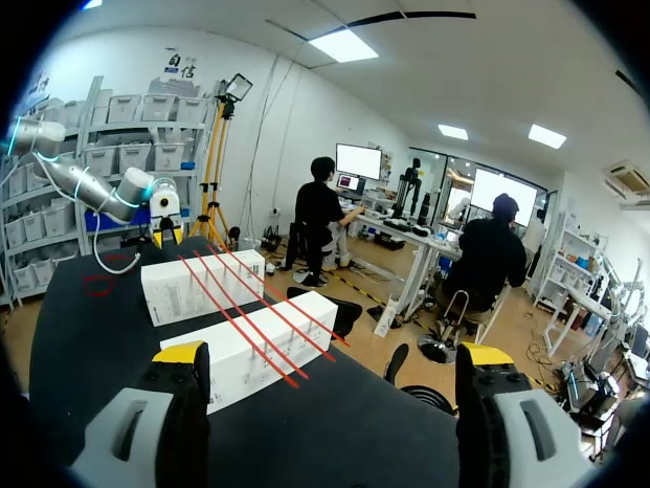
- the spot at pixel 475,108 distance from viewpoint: 2.2m
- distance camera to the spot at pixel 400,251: 3.9m
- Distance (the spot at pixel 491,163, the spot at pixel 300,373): 6.2m
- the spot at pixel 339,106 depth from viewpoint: 3.2m
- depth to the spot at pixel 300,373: 0.2m
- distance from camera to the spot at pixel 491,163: 4.2m
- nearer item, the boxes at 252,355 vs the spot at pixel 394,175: the boxes at 252,355
